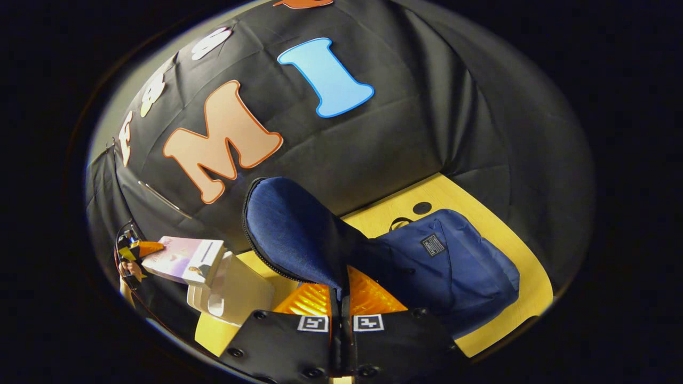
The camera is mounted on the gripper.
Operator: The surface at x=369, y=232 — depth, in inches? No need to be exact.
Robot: 17 inches.
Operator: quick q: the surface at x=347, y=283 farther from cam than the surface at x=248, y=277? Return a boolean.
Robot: False
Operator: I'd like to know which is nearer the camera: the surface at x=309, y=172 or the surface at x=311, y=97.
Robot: The surface at x=311, y=97.
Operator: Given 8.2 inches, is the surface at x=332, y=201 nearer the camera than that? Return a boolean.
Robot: False
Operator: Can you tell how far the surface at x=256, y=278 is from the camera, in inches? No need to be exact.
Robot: 14 inches.
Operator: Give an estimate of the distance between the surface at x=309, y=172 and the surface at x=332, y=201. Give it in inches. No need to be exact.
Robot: 5 inches.
